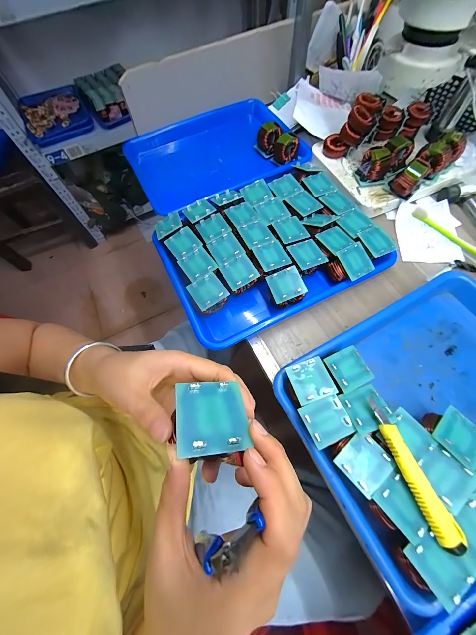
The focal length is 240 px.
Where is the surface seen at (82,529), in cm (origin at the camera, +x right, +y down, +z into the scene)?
(-12.4, 16.9, 19.4)

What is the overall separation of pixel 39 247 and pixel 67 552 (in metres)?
1.810

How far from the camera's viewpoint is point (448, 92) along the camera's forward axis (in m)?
0.461

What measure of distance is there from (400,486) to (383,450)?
32mm

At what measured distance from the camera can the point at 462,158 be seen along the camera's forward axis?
451 mm

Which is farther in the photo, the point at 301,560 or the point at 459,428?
the point at 301,560

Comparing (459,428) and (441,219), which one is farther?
(441,219)

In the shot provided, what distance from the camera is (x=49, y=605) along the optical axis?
0.156 meters

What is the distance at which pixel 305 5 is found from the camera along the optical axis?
0.477 metres

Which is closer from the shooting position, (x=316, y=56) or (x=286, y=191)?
(x=286, y=191)

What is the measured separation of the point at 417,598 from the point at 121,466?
32.0 cm

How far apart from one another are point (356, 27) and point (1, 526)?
36.87 inches

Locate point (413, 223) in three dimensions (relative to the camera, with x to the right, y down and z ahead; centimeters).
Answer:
(31.4, -16.9, 43.5)

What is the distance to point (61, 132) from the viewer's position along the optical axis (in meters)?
1.033

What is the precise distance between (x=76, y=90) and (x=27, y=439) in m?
1.554

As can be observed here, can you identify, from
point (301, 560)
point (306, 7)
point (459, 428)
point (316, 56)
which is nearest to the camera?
point (459, 428)

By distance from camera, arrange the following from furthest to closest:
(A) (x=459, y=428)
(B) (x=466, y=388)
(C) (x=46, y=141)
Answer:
(C) (x=46, y=141) → (B) (x=466, y=388) → (A) (x=459, y=428)

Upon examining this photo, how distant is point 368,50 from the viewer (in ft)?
1.613

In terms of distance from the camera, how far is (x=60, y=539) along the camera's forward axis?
178 millimetres

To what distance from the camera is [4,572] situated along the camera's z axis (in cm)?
14.8

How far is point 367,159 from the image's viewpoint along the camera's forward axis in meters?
0.424

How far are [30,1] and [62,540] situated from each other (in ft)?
4.307

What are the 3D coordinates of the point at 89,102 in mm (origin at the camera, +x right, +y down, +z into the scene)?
(-637, -923, 1046)
